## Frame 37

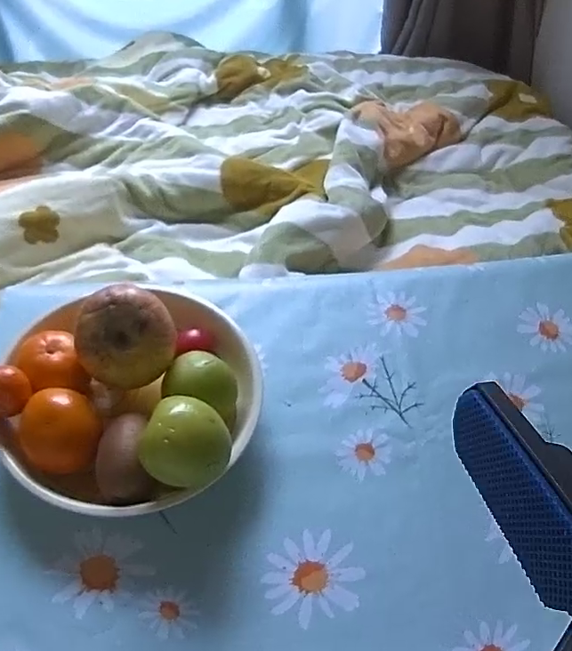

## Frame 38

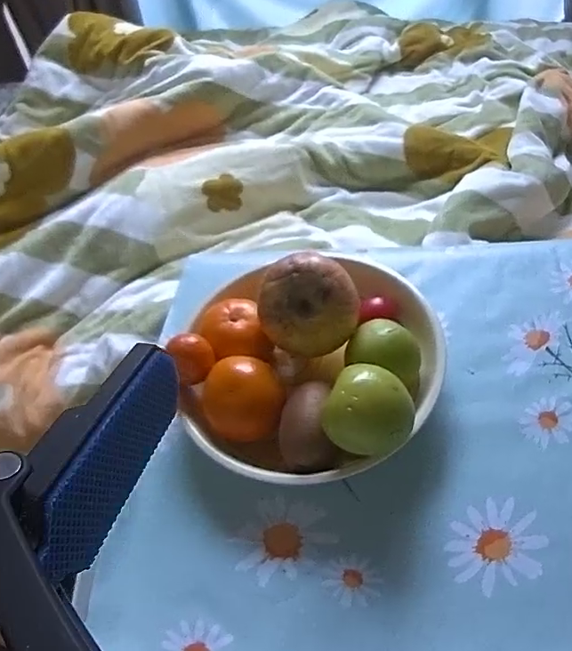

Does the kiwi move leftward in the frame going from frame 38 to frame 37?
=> Yes.
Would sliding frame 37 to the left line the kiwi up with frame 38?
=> No.
